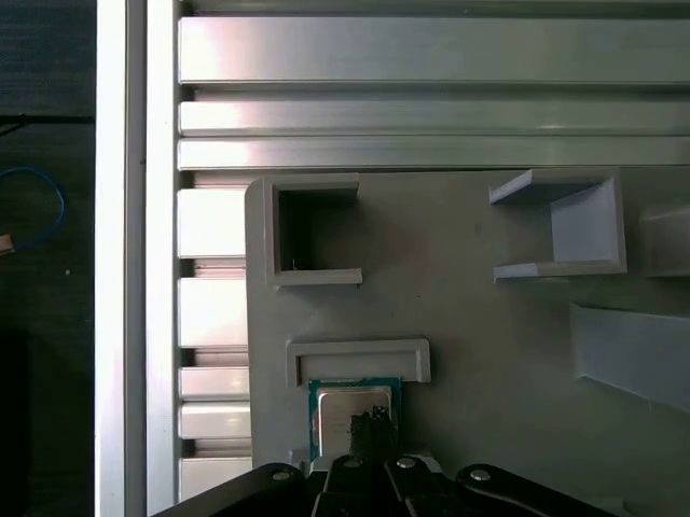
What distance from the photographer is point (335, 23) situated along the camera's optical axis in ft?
0.641

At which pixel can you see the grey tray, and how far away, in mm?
(465, 323), 185 mm

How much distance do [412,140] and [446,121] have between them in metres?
0.019

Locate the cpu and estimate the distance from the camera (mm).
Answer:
(333,414), 168 mm

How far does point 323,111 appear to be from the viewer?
19.4 centimetres

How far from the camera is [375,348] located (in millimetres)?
174

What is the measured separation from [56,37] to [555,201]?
131.3cm

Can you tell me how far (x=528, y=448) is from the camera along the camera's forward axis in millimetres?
185

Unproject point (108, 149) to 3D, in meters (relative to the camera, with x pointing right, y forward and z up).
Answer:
(-0.107, 0.191, 0.052)

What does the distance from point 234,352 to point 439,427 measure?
96mm

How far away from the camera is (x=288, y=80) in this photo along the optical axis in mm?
194

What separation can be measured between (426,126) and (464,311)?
86 mm

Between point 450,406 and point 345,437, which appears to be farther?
point 450,406

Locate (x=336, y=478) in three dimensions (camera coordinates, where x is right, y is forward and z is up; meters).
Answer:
(-0.002, 0.098, -0.050)

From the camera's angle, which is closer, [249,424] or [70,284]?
[249,424]

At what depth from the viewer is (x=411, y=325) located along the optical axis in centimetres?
18.5

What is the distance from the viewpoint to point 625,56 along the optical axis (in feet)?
0.653

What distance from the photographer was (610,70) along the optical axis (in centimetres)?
19.8
